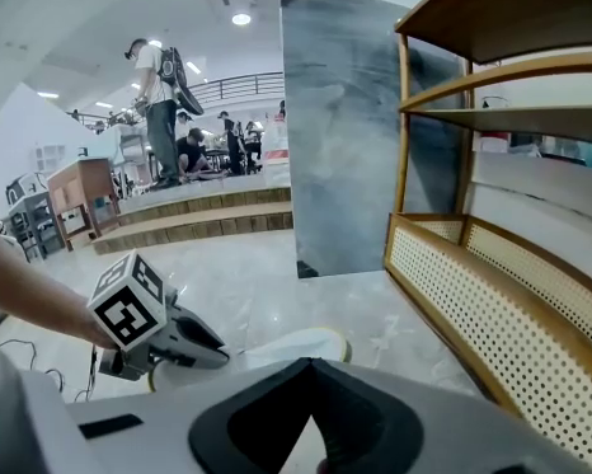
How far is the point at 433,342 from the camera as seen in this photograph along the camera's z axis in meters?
0.291

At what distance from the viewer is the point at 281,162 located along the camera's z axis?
4.369 ft

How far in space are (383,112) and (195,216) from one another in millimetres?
1191

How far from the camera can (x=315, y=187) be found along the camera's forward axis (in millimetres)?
480

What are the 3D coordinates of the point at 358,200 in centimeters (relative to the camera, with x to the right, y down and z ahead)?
(16.5, -10.0, 49.2)

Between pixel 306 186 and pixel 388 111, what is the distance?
28.4 cm

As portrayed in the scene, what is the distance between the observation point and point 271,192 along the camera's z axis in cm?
135.3

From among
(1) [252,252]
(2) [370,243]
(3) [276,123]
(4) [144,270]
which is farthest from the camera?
(3) [276,123]

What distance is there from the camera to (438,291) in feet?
0.961

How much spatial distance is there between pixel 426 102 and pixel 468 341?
43.5 cm

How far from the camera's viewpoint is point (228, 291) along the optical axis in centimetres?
52.9

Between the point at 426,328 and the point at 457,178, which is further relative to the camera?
the point at 457,178

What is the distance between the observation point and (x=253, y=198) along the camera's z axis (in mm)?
1360

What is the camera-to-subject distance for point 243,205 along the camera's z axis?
135.9 cm

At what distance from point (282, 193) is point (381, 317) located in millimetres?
1129

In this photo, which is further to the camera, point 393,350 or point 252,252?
point 252,252

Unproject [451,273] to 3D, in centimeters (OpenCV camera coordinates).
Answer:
(26.6, 5.6, 26.4)
